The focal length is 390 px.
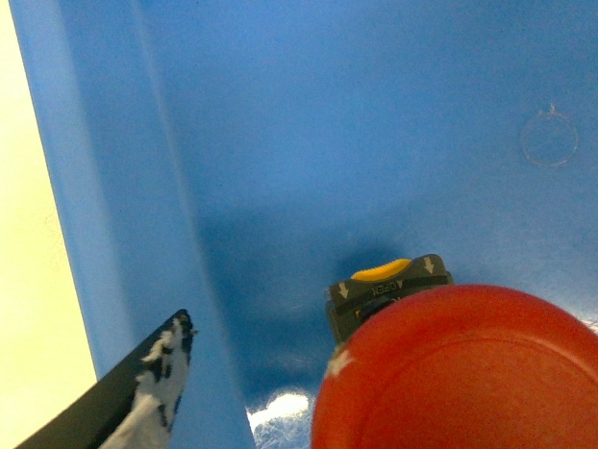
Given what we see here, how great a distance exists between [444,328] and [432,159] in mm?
72

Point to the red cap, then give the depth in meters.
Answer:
[460, 374], 0.057 meters

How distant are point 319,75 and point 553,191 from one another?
0.266 ft

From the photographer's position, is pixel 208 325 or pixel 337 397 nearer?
pixel 337 397

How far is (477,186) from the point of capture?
4.62 inches

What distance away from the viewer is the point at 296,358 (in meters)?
0.117

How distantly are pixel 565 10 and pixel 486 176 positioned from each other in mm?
58

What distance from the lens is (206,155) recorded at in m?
0.128

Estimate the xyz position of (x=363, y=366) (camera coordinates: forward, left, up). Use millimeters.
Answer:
(62, -11, -23)

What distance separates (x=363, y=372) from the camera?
6.1 cm

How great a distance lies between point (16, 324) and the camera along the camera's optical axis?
0.465ft

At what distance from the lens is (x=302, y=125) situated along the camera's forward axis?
126 mm

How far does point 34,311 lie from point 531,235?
171mm

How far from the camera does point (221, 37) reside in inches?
5.24

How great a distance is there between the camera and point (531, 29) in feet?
0.405

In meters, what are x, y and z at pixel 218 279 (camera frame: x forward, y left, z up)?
(0.122, 0.025, -0.017)

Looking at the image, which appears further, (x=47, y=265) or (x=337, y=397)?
(x=47, y=265)
